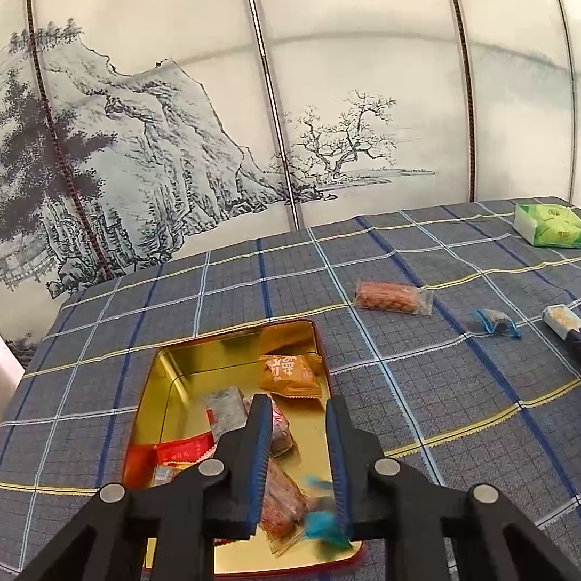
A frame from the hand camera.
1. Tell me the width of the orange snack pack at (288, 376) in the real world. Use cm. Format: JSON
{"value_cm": 4}
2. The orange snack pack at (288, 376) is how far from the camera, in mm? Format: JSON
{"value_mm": 304}
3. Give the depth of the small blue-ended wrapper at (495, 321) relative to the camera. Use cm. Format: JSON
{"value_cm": 33}
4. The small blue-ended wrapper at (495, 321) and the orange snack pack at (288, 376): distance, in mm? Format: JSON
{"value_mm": 242}
